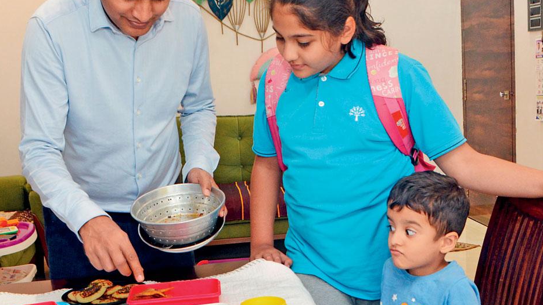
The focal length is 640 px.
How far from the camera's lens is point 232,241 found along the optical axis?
174 inches

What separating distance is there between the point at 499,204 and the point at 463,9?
14.4ft

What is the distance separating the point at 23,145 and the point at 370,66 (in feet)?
2.72

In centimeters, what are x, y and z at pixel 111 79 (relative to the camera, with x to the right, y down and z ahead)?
(-41, -19, 162)

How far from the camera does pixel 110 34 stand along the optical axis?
162 cm

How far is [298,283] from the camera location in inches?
56.7

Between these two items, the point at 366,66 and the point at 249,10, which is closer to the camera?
the point at 366,66

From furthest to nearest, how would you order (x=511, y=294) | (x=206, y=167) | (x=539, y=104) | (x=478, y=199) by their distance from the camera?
(x=478, y=199), (x=539, y=104), (x=206, y=167), (x=511, y=294)

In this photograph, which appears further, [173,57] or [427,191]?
[173,57]

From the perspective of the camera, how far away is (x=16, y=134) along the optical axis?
16.3ft

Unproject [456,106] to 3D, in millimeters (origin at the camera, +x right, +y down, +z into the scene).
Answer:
(1631, -402, 5655)

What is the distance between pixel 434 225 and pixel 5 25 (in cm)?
433

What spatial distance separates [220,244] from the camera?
176 inches

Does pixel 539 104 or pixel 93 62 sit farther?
pixel 539 104

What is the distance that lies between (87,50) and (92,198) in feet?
1.32

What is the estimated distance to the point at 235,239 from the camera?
444 centimetres

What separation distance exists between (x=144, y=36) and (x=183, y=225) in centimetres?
61

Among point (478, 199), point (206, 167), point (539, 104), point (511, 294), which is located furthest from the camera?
point (478, 199)

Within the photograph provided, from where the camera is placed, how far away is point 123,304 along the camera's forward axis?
4.53 ft

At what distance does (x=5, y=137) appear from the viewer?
494 centimetres

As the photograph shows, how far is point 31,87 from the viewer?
5.00ft

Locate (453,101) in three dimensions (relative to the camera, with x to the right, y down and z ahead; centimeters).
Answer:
(160, -45, 565)

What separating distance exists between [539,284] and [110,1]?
1100mm
